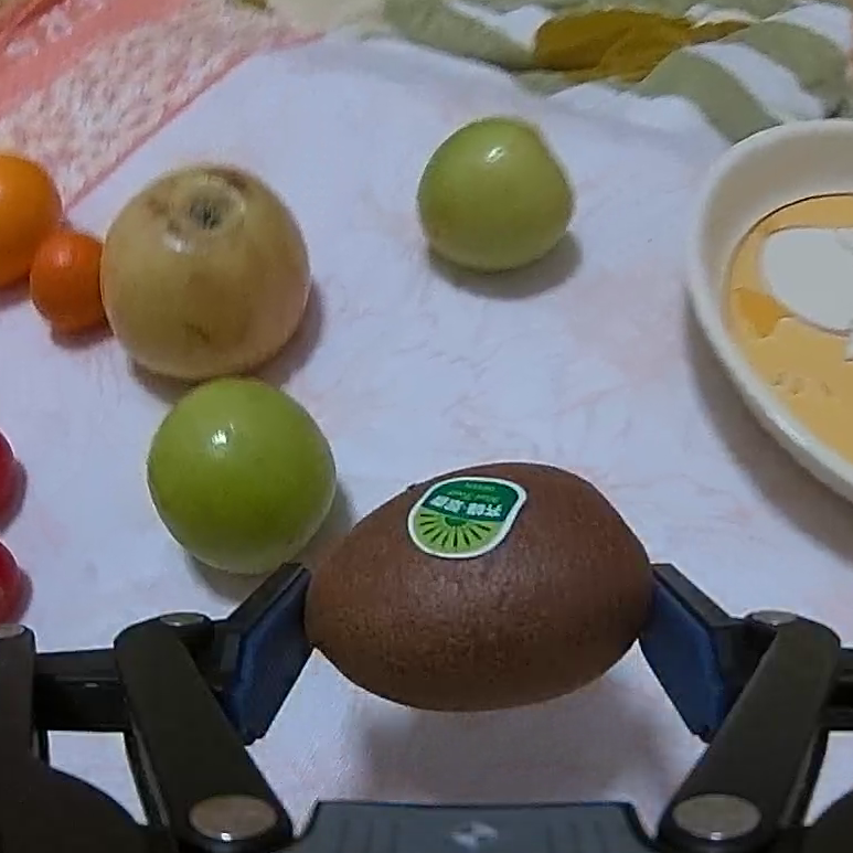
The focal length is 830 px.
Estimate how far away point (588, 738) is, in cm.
20.1
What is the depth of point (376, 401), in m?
0.27
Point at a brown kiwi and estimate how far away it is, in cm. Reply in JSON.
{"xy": [518, 624], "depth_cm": 11.7}
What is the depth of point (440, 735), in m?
0.20
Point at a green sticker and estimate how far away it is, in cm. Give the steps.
Position in the image: (457, 520)
Edges: (408, 518), (514, 518)
Size in pixels = 514 − 408 = 106 px
Actual size ≈ 1.6 cm
Distance = focal length × actual size / size in pixels = 830 × 1.6 / 106 = 12.5 cm
